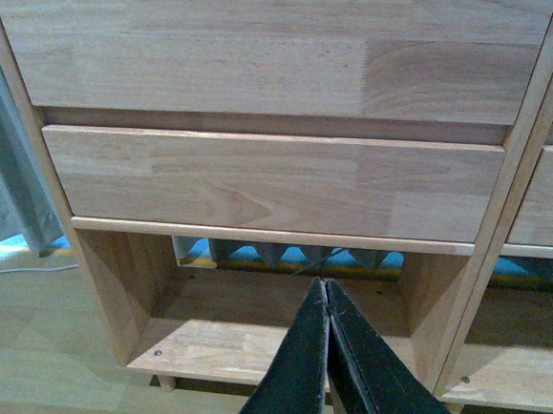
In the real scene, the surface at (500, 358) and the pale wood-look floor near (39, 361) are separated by 997 mm, point to point.
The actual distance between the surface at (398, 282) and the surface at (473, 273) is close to 416 mm.
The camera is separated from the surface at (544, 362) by 713 mm.
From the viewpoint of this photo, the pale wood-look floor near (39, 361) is 877 mm away.
